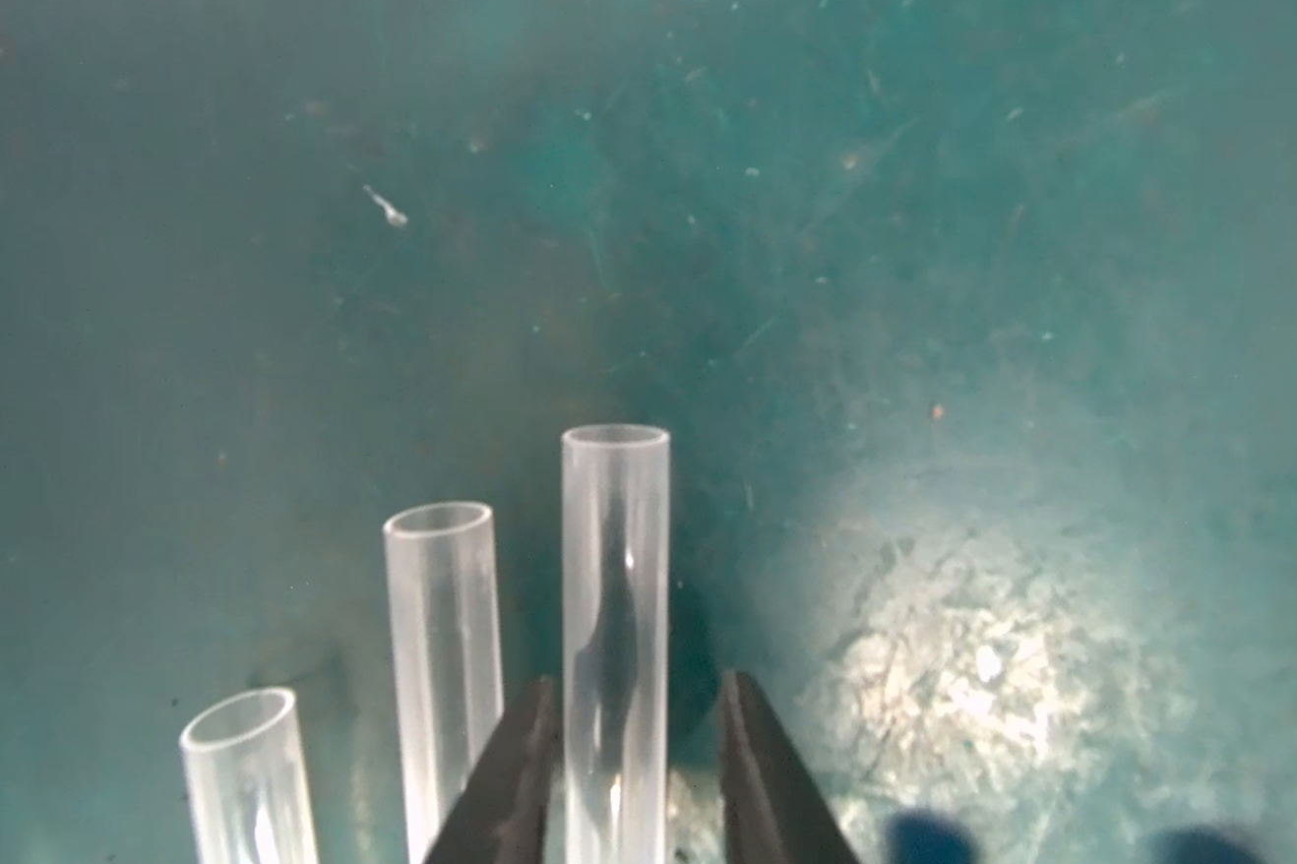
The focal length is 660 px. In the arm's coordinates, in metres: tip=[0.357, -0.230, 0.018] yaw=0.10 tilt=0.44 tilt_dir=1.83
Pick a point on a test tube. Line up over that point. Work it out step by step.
Test tube: at (616, 459)
Where the gripper would land: (638, 729)
Offset right in the picture ~ -0.003 m
Offset up in the picture ~ 0.038 m
Picture right, in the arm's axes = (cos(yaw), sin(yaw)) = (cos(0.10), sin(0.10)) = (0.995, 0.100)
Picture up, in the arm's axes = (-sin(yaw), cos(yaw)) = (-0.100, 0.995)
Move = offset right * picture right + offset up * picture up = -0.003 * (0.995, 0.100) + 0.038 * (-0.100, 0.995) = (-0.007, 0.038) m
New position = tip + move = (0.357, -0.230) + (-0.007, 0.038) = (0.350, -0.192) m
Distance to move = sqrt((-0.007)**2 + 0.038**2) = 0.039 m
Lined up to begin with (within 0.02 m)? 0.039 >= 0.02, so no
